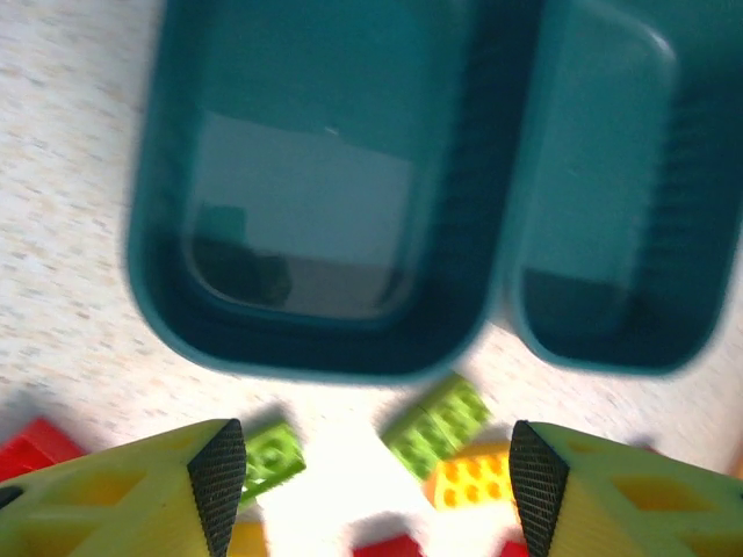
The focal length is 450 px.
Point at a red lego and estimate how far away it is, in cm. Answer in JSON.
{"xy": [40, 447], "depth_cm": 19.7}
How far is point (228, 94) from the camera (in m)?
0.226
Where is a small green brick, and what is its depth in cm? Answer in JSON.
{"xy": [455, 406], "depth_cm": 27.3}
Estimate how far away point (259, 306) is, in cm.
24.2
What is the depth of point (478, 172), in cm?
23.6
